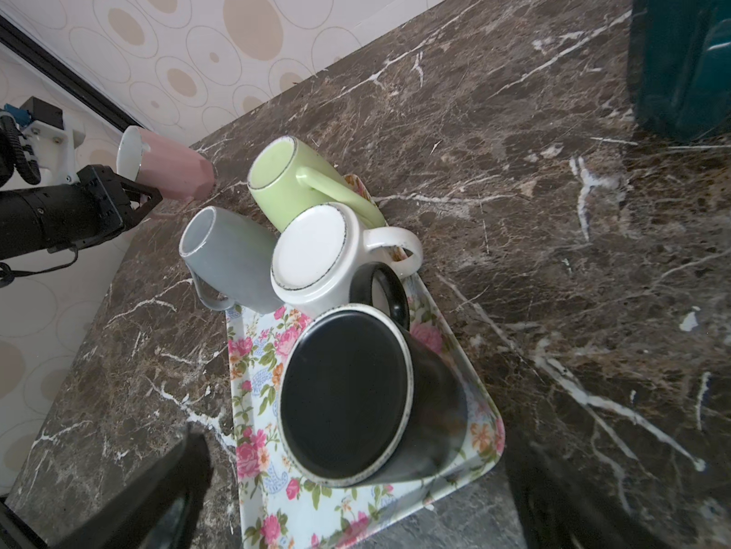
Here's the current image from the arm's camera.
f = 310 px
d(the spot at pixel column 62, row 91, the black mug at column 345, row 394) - 0.921 m
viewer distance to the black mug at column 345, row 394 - 0.147 m
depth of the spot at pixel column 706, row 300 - 0.171 m
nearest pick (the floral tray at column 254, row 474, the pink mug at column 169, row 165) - the floral tray
